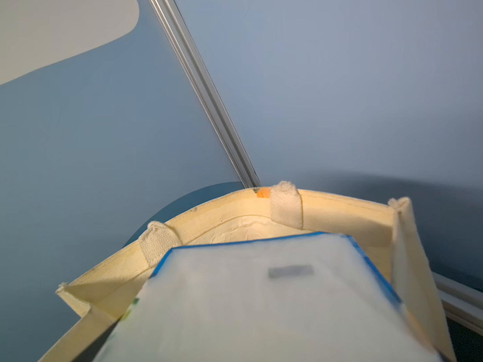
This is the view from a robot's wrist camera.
How far ahead, along the approach direction, is the canvas bag @ 276,211 from the gripper fingers? I need it in mm. Tell me briefly. Answer: The canvas bag @ 276,211: 131 mm.
Does reaching the canvas bag @ 276,211 mean moving the hand left or right? Tell me briefly. Answer: Right, as far as I can tell.
